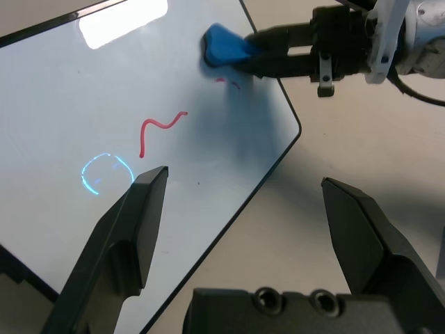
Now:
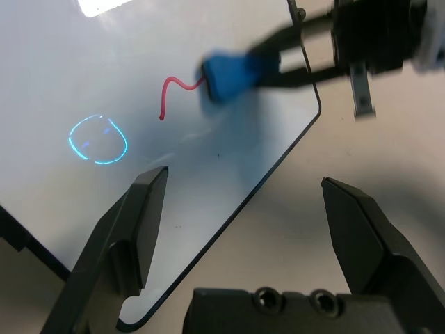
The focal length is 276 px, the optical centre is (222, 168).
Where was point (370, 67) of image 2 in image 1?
moved
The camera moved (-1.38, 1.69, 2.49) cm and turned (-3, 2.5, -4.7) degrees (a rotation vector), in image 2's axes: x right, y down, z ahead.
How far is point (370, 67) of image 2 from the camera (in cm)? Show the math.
Match in image 1: it moved, so can't triangulate
Depth by eye ≈ 18.7 cm
